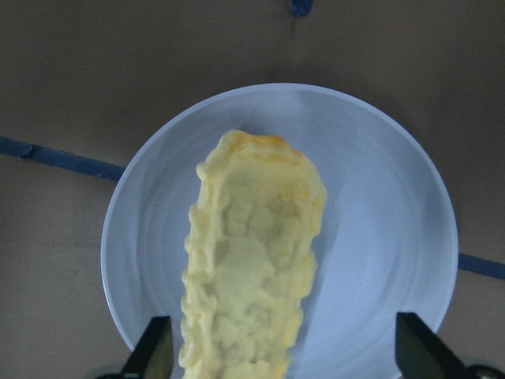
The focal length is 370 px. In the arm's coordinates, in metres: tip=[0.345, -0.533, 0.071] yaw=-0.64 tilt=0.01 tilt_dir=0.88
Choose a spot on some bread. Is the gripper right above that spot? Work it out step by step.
Bread: at (256, 213)
Spot straight below the gripper: (278, 307)
Offset right in the image ≈ -0.009 m
Offset up in the image ≈ 0.046 m
Image right, in the arm's axes = (cos(yaw), sin(yaw)) = (cos(-0.64), sin(-0.64)) = (0.802, -0.597)
Image up, in the arm's axes = (-sin(yaw), cos(yaw)) = (0.597, 0.802)
Move = offset right * image right + offset up * image up = -0.009 * (0.802, -0.597) + 0.046 * (0.597, 0.802) = (0.020, 0.042) m
New position = tip + move = (0.345, -0.533) + (0.020, 0.042) = (0.365, -0.491) m
Distance to move = sqrt(0.020^2 + 0.042^2) = 0.047 m
Lined up (within 0.02 m)? 0.047 >= 0.02, so no
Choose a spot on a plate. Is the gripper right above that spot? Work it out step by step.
Plate: at (384, 246)
Spot straight below the gripper: (278, 307)
Offset right in the image ≈ 0.069 m
Offset up in the image ≈ 0.013 m
Image right, in the arm's axes = (cos(yaw), sin(yaw)) = (cos(-0.64), sin(-0.64)) = (0.802, -0.597)
Image up, in the arm's axes = (-sin(yaw), cos(yaw)) = (0.597, 0.802)
Move = offset right * image right + offset up * image up = 0.069 * (0.802, -0.597) + 0.013 * (0.597, 0.802) = (0.063, -0.031) m
New position = tip + move = (0.345, -0.533) + (0.063, -0.031) = (0.408, -0.564) m
Distance to move = sqrt(0.063^2 + (-0.031)^2) = 0.070 m
Lined up (within 0.02 m)? 0.070 >= 0.02, so no
